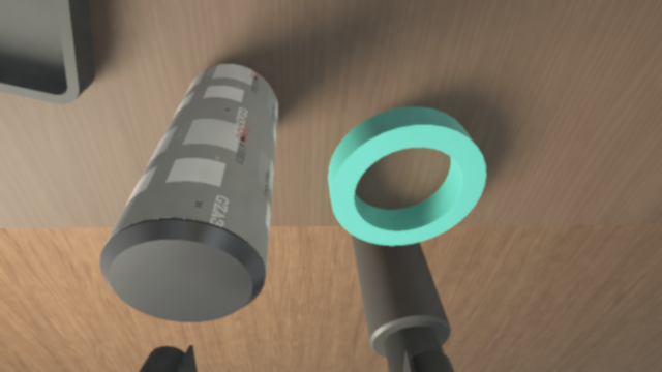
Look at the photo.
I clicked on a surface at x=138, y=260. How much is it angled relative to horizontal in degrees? about 0 degrees
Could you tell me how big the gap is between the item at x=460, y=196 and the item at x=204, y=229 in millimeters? about 46 mm
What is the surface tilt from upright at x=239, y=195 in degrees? about 0 degrees
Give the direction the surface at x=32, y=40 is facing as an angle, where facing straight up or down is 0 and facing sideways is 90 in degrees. about 0 degrees
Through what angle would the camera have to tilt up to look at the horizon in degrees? about 51 degrees
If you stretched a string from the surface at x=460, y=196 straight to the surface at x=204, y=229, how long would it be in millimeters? about 197 mm
